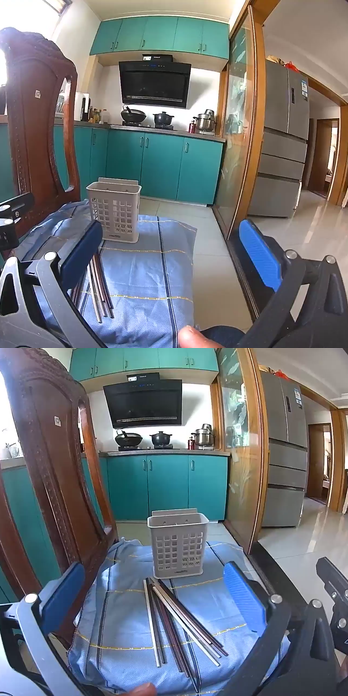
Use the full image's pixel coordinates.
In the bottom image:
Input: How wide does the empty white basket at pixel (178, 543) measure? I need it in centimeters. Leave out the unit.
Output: 13.2
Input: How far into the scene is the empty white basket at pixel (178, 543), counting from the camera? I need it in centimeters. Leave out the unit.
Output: 39.1
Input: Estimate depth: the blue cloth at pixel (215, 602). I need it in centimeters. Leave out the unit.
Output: 32.4
